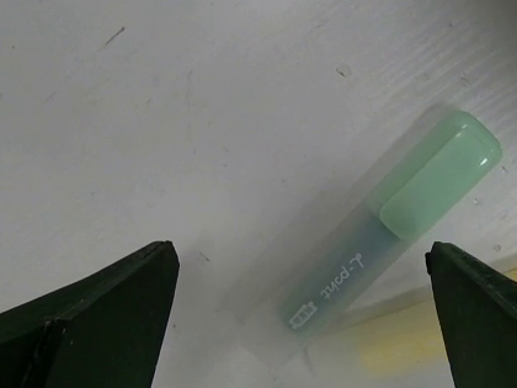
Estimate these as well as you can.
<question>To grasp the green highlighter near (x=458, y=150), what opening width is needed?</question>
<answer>Roughly 2.3cm.</answer>
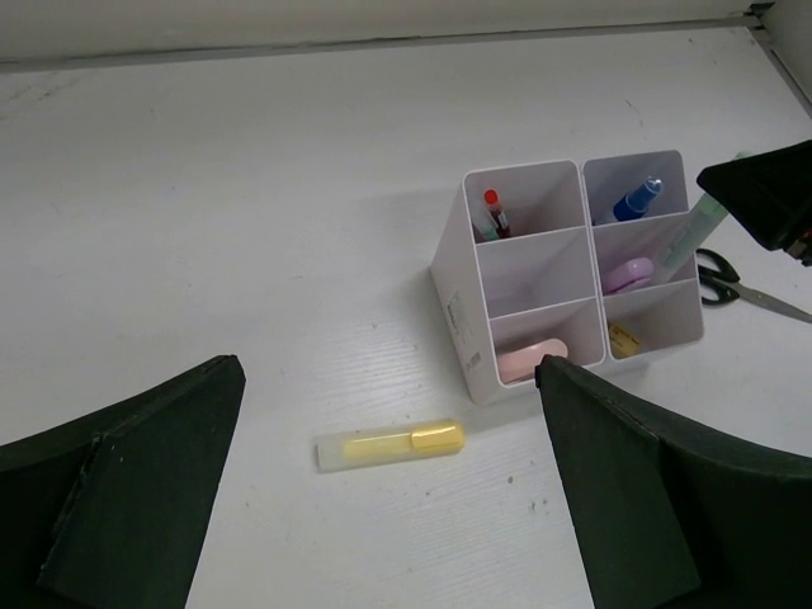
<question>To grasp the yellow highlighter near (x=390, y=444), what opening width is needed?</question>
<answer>Roughly 2.7cm.</answer>
